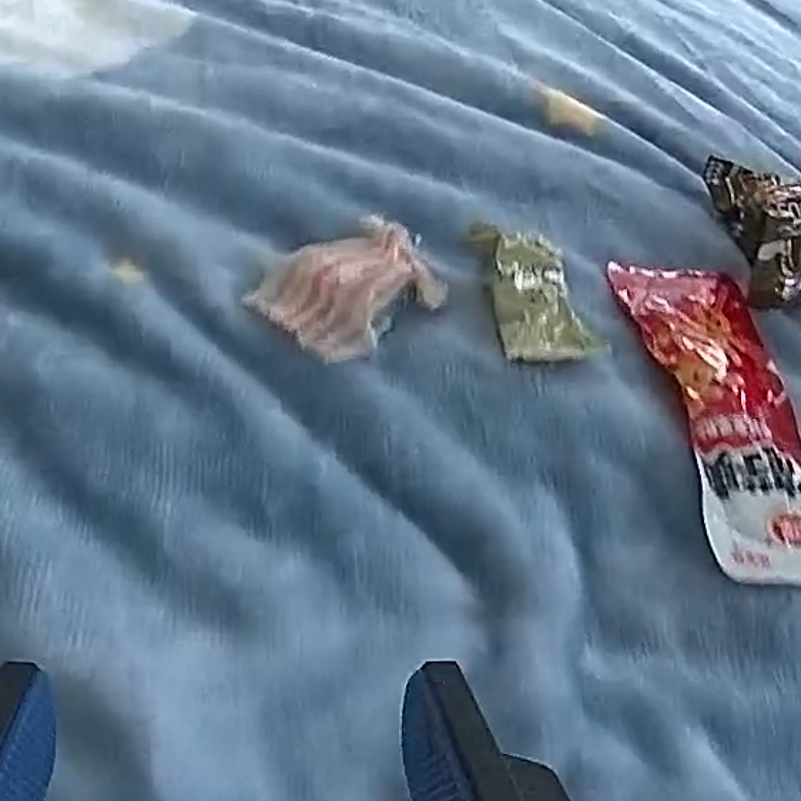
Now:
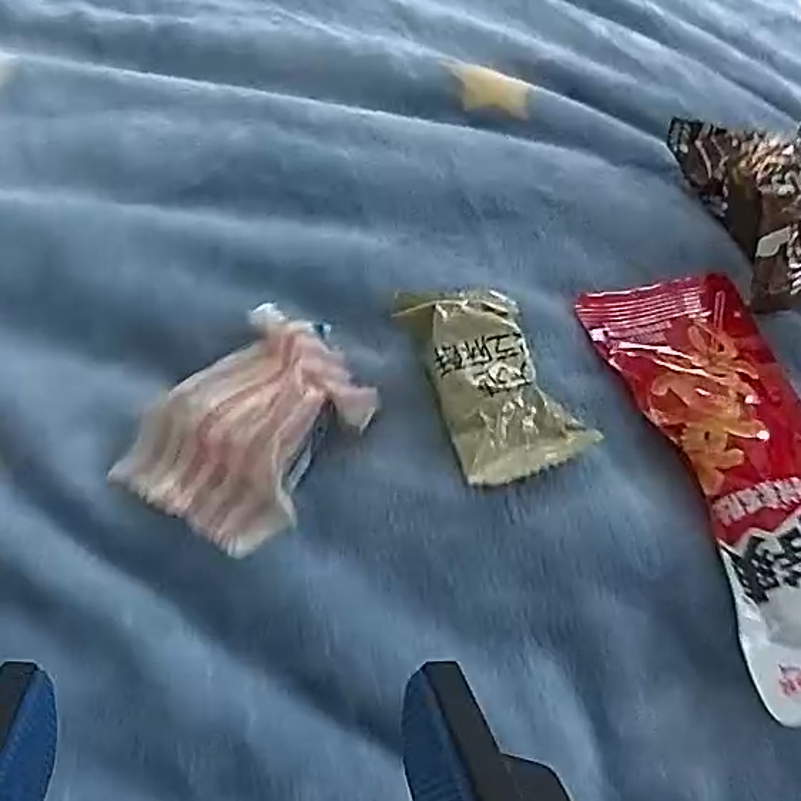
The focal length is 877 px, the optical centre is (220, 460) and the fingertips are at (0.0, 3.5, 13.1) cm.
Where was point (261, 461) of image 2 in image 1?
[360, 300]
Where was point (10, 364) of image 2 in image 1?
[174, 216]
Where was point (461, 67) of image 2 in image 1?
[550, 93]
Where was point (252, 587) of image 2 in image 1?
[336, 392]
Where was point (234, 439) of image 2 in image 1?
[342, 282]
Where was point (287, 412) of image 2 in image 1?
[383, 274]
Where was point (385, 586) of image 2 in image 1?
[434, 414]
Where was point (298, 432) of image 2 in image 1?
[388, 291]
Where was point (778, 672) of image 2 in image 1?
[732, 546]
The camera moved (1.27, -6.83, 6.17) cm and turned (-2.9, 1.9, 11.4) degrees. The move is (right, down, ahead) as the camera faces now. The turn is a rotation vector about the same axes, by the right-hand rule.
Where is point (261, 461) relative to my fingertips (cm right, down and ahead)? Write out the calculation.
Match in image 1: (360, 300)
Lens distortion: small
With the camera's turn undone = (360, 300) rotated by (2.9, -1.9, -11.4) degrees = (293, 233)
Disparity in y = 233 - 461 = -228 px
Pixels from centre = 233 - 460 = -227 px
Depth = (focal length * move down - pixels from centre * move ahead) / disparity = (877 * (-6.83) - (-227) * 6.17) / (-228) = (-5989.91 - (-1400.59)) / (-228) = -4589.32 / (-228) = 20.1 cm
Right of the camera = (x - centre x) * depth / focal length = (261 - 220) * 20.1 / 877 = 0.9 cm
Down from the camera = (y - centre y) * depth / focal length = (461 - 460) * 20.1 / 877 = 0.0 cm
From the fingertips = (right, down, depth) - fingertips = (0.9, 0.0, 20.1) - (0.0, 3.5, 13.1) = (0.9, -3.5, 7.0) cm
Between the fingers? no
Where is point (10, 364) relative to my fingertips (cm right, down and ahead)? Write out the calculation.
Match in image 1: (174, 216)
Lens distortion: small
With the camera's turn undone = (174, 216) rotated by (2.9, -1.9, -11.4) degrees = (91, 184)
Disparity in y = 184 - 364 = -180 px
Pixels from centre = 184 - 460 = -276 px
Depth = (focal length * move down - pixels from centre * move ahead) / disparity = (877 * (-6.83) - (-276) * 6.17) / (-180) = (-5989.91 - (-1702.92)) / (-180) = -4286.99 / (-180) = 23.8 cm
Right of the camera = (x - centre x) * depth / focal length = (10 - 220) * 23.8 / 877 = -5.7 cm
Down from the camera = (y - centre y) * depth / focal length = (364 - 460) * 23.8 / 877 = -2.6 cm
From the fingertips = (right, down, depth) - fingertips = (-5.7, -2.6, 23.8) - (0.0, 3.5, 13.1) = (-5.7, -6.1, 10.7) cm
Between the fingers? no
